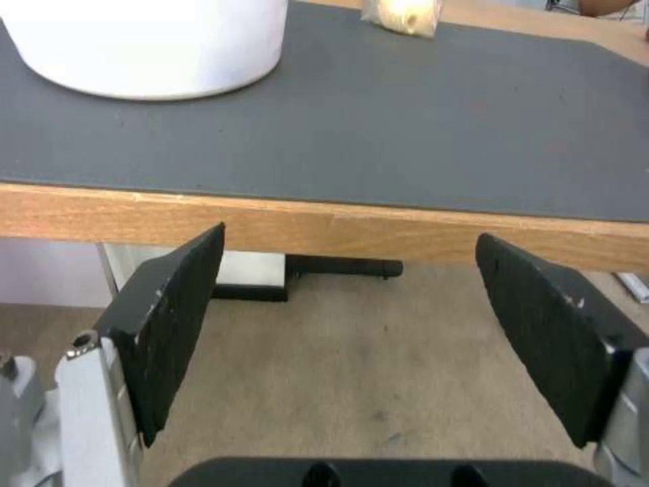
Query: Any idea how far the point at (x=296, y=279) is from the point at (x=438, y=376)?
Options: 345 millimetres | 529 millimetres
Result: 529 millimetres
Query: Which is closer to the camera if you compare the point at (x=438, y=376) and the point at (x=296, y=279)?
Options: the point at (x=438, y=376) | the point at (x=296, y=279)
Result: the point at (x=438, y=376)
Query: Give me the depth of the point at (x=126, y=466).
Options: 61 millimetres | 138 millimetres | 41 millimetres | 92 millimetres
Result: 61 millimetres
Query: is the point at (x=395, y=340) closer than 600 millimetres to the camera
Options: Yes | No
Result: No
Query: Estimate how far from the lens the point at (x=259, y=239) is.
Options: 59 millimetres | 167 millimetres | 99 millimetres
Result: 167 millimetres
